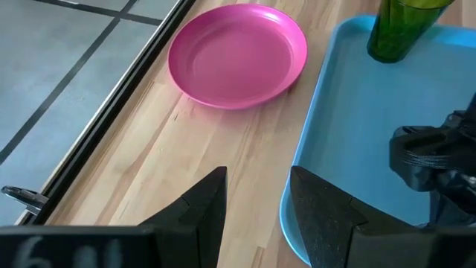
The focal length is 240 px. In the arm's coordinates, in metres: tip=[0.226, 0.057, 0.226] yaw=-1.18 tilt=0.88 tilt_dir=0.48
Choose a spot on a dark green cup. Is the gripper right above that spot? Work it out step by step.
Dark green cup: at (407, 17)
Spot straight below the gripper: (269, 241)
Gap right in the picture ~ 0.218 m
Gap up in the picture ~ 0.281 m
Picture right, in the arm's axes = (cos(yaw), sin(yaw)) = (cos(-1.18), sin(-1.18)) = (0.381, -0.925)
Picture up, in the arm's axes = (-sin(yaw), cos(yaw)) = (0.925, 0.381)
Move = gap right * picture right + gap up * picture up = 0.218 * (0.381, -0.925) + 0.281 * (0.925, 0.381) = (0.343, -0.095) m
Goal = tip + move = (0.226, 0.057) + (0.343, -0.095) = (0.569, -0.038) m
Distance to move = sqrt(0.343**2 + (-0.095)**2) = 0.356 m
Lined up (within 0.02 m)? 0.356 >= 0.02, so no
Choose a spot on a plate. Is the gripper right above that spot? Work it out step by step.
Plate: at (239, 50)
Spot straight below the gripper: (269, 241)
Gap right in the picture ~ -0.036 m
Gap up in the picture ~ 0.338 m
Picture right, in the arm's axes = (cos(yaw), sin(yaw)) = (cos(-1.18), sin(-1.18)) = (0.381, -0.925)
Picture up, in the arm's axes = (-sin(yaw), cos(yaw)) = (0.925, 0.381)
Move = gap right * picture right + gap up * picture up = -0.036 * (0.381, -0.925) + 0.338 * (0.925, 0.381) = (0.299, 0.162) m
Goal = tip + move = (0.226, 0.057) + (0.299, 0.162) = (0.525, 0.219) m
Distance to move = sqrt(0.299**2 + 0.162**2) = 0.340 m
Lined up (within 0.02 m)? 0.340 >= 0.02, so no
